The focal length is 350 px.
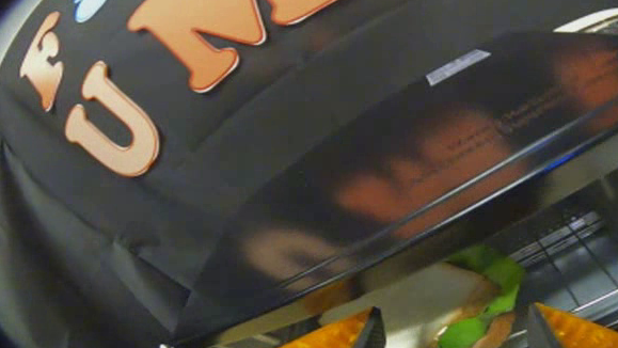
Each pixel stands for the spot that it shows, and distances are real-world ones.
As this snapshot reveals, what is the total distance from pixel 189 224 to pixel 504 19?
86.0 centimetres

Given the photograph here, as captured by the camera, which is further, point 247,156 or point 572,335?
point 247,156

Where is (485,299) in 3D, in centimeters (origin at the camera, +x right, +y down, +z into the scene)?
(8.8, 7.7, 15.6)

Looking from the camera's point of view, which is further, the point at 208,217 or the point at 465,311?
the point at 208,217

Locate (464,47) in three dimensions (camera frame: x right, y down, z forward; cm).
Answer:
(24.6, -25.6, 52.2)

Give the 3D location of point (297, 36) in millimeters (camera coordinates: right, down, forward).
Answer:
(-41, -277, 592)

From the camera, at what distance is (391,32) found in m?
0.553

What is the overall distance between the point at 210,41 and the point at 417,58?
40.2cm

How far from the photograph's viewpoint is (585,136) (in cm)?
7.4

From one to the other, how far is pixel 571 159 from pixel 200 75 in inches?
27.67

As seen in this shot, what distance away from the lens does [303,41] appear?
0.594 metres

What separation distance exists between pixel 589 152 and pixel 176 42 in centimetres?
74.3

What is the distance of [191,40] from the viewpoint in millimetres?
638

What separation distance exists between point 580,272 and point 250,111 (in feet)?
2.053

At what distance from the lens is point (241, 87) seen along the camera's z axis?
2.167ft

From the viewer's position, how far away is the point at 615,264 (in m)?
0.156

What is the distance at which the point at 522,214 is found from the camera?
8.7 cm

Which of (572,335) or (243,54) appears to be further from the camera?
(243,54)

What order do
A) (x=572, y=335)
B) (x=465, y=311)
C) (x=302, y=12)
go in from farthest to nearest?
(x=302, y=12) > (x=465, y=311) > (x=572, y=335)

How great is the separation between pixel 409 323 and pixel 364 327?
0.226ft

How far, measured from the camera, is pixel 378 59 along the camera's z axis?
1.906 feet

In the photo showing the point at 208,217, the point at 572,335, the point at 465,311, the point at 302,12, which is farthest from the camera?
the point at 208,217

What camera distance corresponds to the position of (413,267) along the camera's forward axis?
10.9cm
